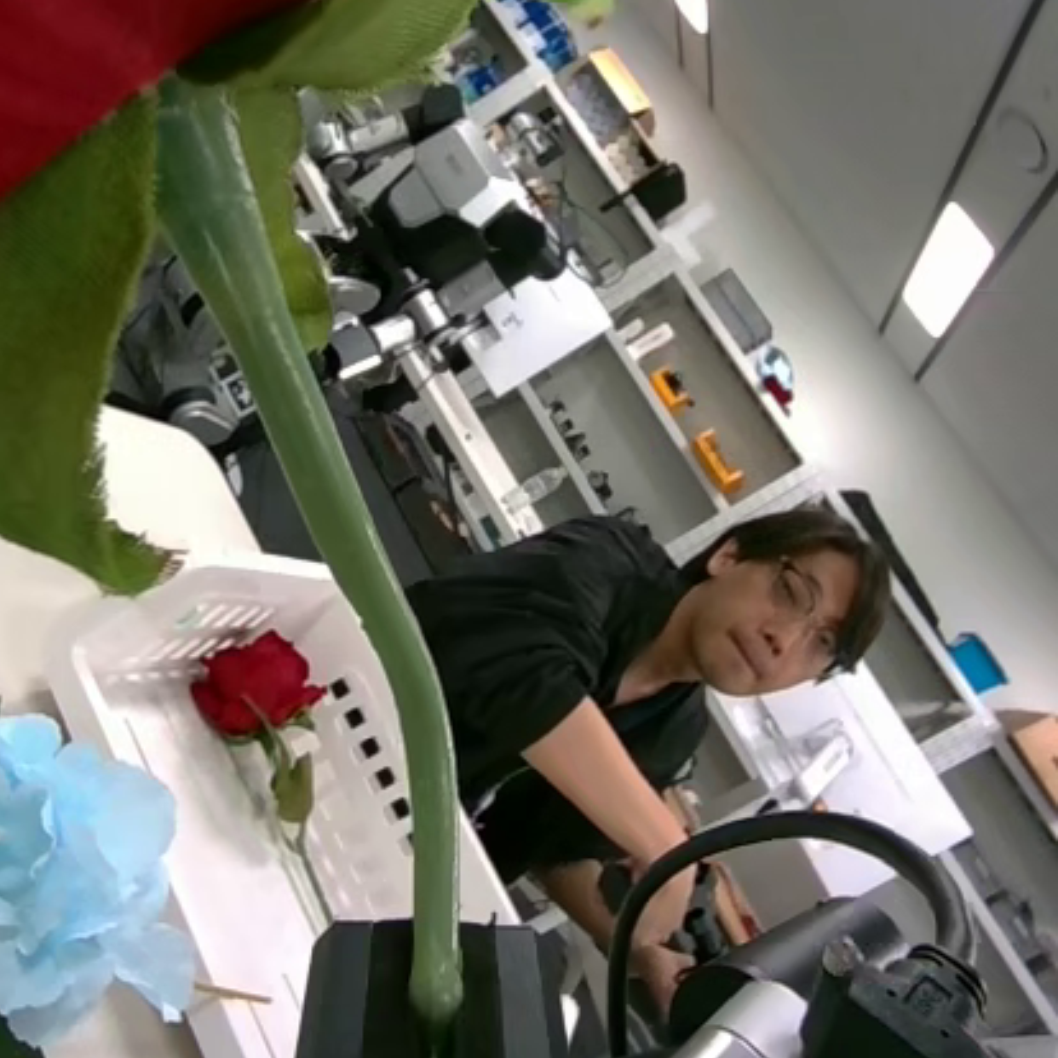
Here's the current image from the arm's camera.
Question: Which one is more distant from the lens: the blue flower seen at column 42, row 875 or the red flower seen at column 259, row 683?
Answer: The red flower, by depth.

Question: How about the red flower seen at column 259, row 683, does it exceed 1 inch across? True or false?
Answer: True.

